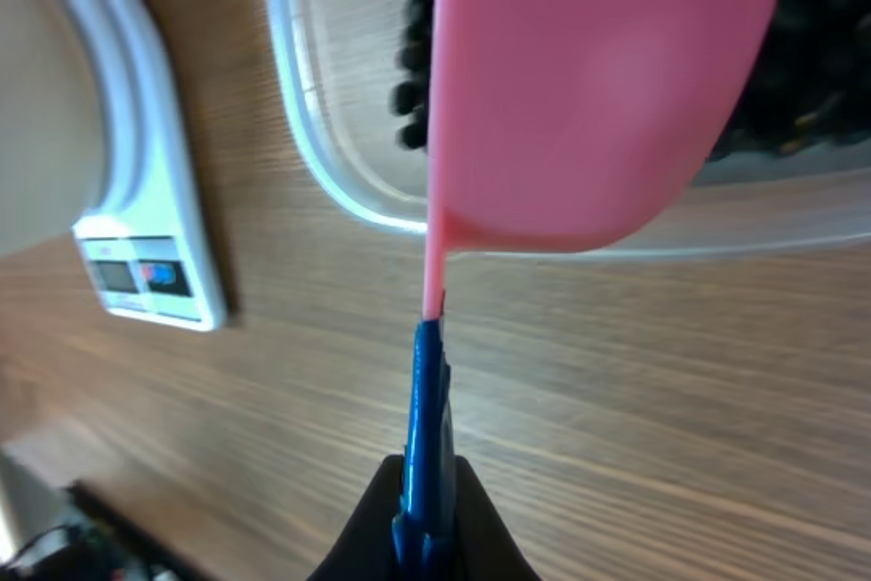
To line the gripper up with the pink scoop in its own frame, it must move 0.063 metres up.
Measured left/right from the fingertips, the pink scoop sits 0.020 metres to the right.
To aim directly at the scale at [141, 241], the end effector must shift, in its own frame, down.
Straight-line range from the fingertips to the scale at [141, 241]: 0.301 metres.
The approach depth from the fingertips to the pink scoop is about 0.008 metres.
